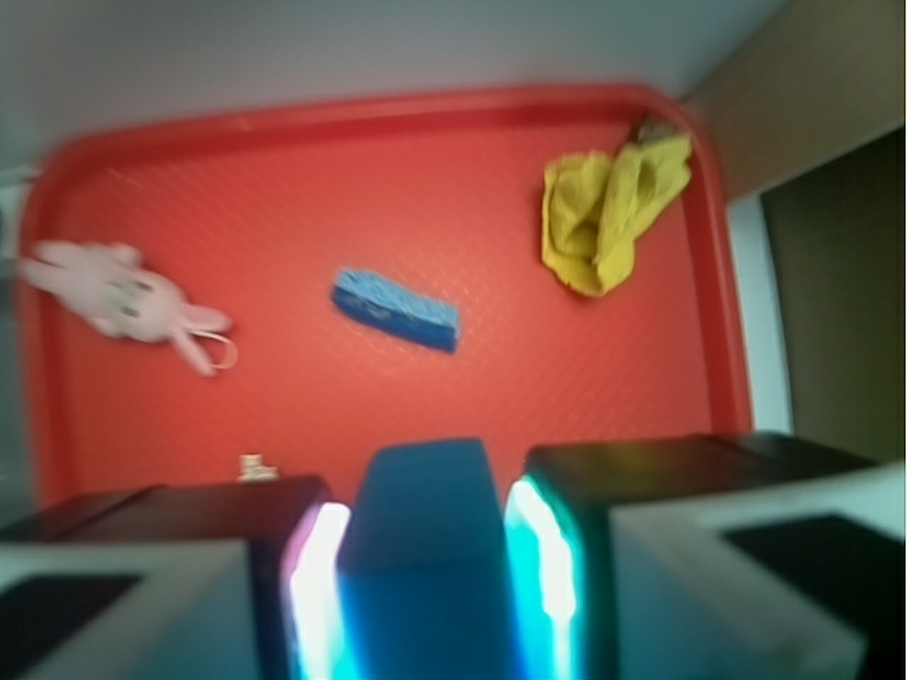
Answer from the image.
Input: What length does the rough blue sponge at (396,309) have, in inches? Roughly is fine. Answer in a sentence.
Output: The actual length of the rough blue sponge at (396,309) is close to 3 in.
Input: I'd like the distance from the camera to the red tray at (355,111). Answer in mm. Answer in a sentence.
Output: In this image, the depth of the red tray at (355,111) is roughly 270 mm.
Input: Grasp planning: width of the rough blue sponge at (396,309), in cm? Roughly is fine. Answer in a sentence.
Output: The span of the rough blue sponge at (396,309) from edge to edge is 3 cm.
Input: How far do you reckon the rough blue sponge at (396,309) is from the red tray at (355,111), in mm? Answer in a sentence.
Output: The actual distance between the rough blue sponge at (396,309) and the red tray at (355,111) is close to 120 mm.
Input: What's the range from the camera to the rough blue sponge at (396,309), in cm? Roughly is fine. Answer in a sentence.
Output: The depth of the rough blue sponge at (396,309) is 26 cm.
